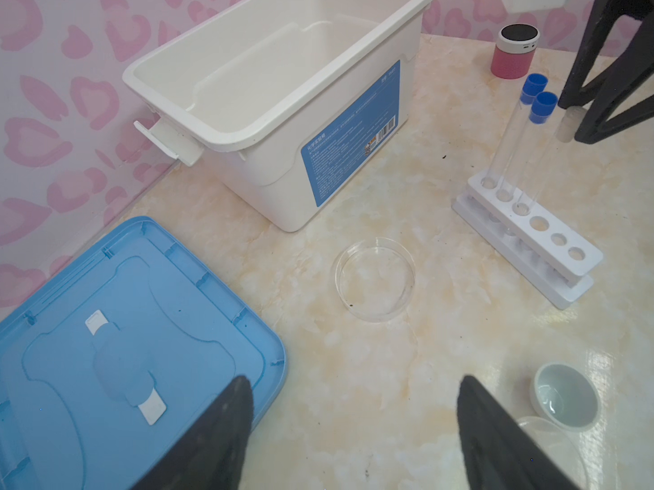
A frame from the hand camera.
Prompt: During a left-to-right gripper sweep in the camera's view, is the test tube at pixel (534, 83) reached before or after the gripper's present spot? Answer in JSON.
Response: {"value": "after"}

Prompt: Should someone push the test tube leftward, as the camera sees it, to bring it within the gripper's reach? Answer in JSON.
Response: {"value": "yes"}

